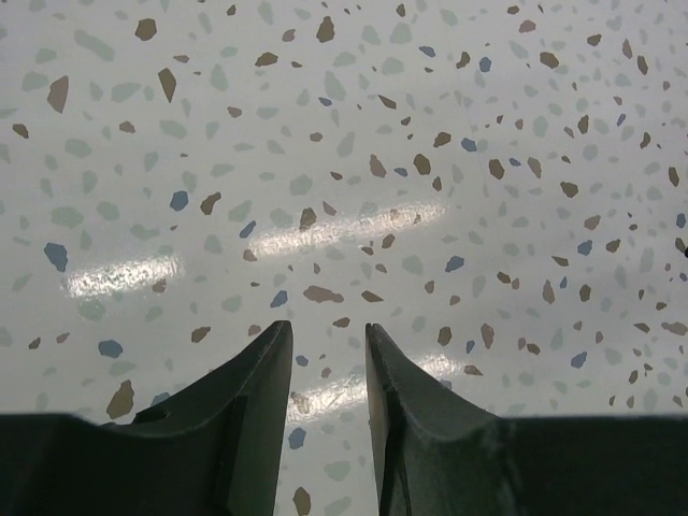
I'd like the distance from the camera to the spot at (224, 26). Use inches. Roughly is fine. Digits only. 13
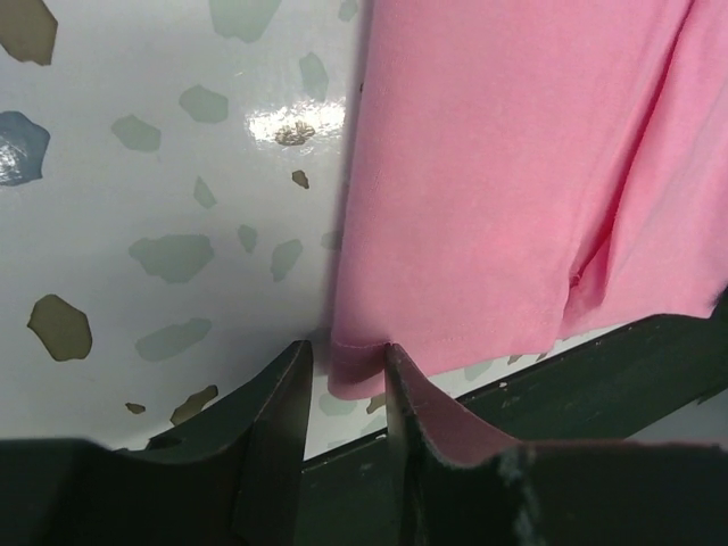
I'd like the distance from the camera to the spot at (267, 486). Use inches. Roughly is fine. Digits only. 3
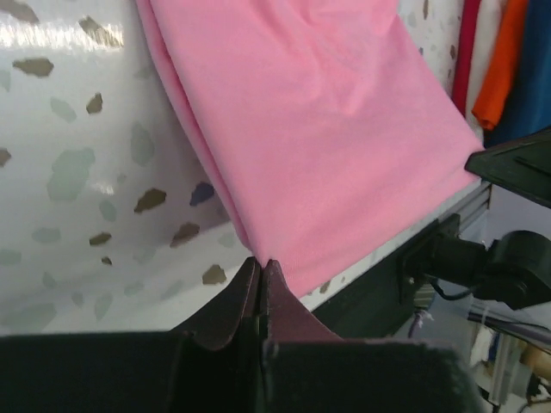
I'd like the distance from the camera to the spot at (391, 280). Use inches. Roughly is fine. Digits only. 16
